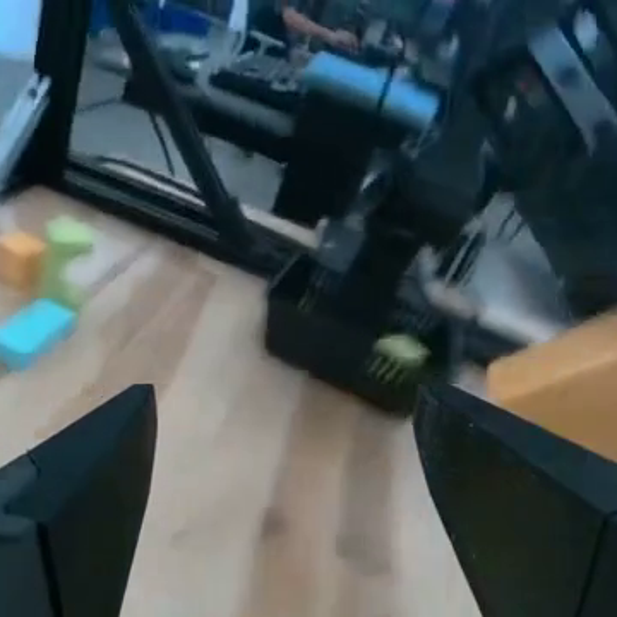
the orange block at (17, 249) along-axis offset from the jaw tips: 305 millimetres
forward gap from fingertips along the approach axis to the light-blue block at (23, 340): 228 millimetres
the orange block at (17, 249) offset left or right of the jaws: Left by 173 millimetres
